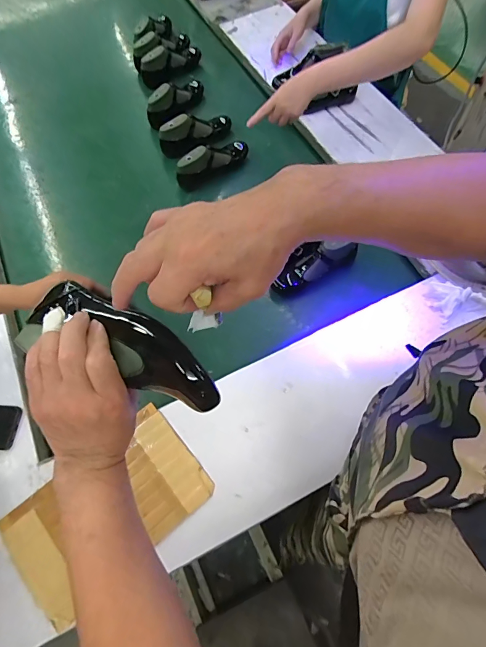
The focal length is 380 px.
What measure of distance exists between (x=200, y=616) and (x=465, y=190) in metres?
1.10

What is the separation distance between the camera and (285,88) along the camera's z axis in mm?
788

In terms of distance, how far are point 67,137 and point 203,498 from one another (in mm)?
1114

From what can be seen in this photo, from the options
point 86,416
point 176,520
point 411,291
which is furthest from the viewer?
point 411,291

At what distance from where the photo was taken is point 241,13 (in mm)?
1255

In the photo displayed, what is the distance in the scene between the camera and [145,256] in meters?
0.29

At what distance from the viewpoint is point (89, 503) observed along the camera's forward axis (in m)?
0.33

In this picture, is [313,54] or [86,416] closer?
[86,416]

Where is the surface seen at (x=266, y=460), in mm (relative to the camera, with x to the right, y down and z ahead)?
(40, 237, 654)

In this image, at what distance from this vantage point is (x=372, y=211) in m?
0.30

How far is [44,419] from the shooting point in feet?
1.07

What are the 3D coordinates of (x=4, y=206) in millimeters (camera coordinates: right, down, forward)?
(-644, -317, 1022)

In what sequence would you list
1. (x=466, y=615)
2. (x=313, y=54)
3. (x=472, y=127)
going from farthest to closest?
1. (x=472, y=127)
2. (x=313, y=54)
3. (x=466, y=615)

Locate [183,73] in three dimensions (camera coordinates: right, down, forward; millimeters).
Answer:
(-188, -789, 1196)

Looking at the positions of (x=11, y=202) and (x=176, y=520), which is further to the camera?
(x=11, y=202)

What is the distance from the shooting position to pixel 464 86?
6.335ft

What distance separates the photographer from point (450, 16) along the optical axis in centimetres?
202.3

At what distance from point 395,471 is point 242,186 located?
88.3 cm

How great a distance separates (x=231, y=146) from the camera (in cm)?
96.5

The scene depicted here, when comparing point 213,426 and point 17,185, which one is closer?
point 213,426

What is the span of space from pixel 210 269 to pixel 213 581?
41.77 inches

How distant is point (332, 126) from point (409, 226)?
81.2 centimetres

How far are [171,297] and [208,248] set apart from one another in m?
0.05
